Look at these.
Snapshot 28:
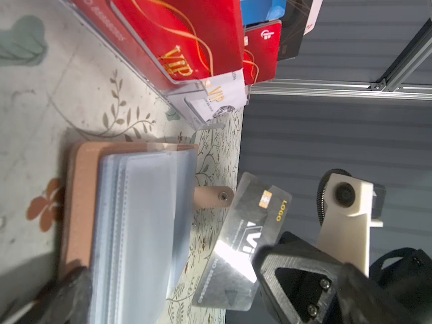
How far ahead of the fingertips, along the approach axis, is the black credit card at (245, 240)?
approximately 3.5 in

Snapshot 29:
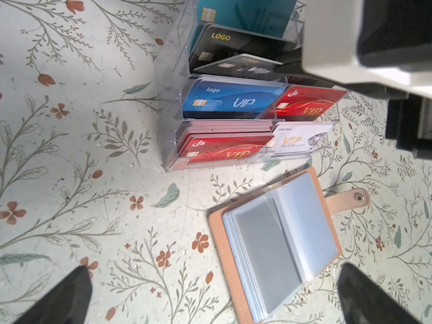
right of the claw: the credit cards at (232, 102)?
yes

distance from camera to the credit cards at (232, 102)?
approximately 8.7 in

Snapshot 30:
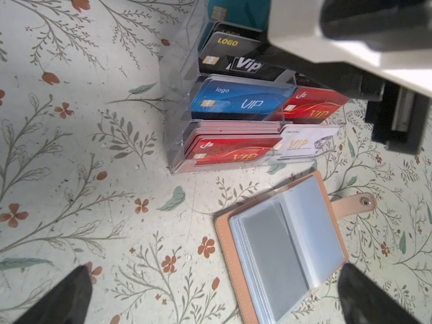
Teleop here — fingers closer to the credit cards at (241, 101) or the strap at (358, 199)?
the credit cards

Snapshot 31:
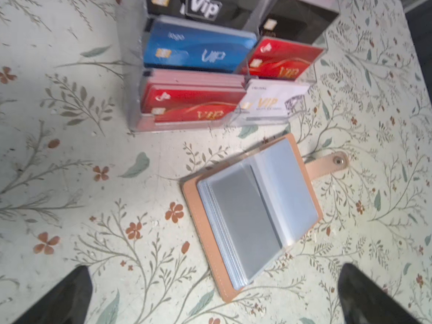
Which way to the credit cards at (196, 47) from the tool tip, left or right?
left

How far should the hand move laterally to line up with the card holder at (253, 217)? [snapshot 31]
right: 1.6 in

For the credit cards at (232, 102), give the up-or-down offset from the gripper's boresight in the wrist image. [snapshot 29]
up: 0.5 in

